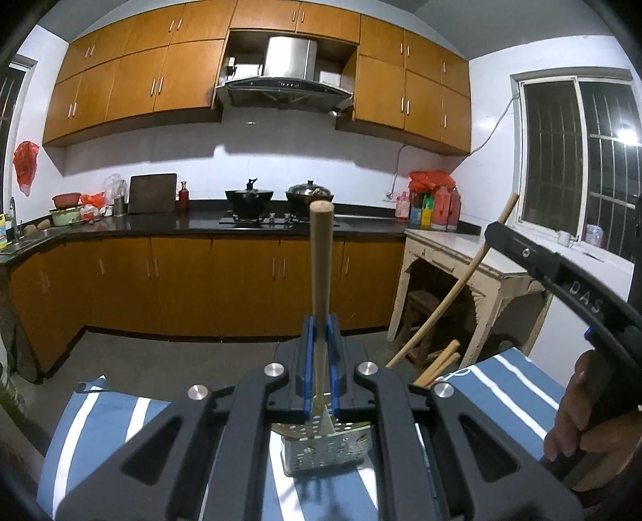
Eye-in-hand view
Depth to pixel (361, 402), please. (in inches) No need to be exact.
Its depth is about 3 inches.
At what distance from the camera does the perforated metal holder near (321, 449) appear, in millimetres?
The perforated metal holder near (321, 449) sits about 241 millimetres away.
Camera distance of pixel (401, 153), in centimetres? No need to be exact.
It's about 193 centimetres away.
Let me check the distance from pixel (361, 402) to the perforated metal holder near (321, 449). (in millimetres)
Looks like 257 millimetres.
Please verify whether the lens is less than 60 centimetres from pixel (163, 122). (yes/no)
no
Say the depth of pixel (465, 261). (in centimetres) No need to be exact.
Pixel (465, 261) sits about 98 centimetres away.
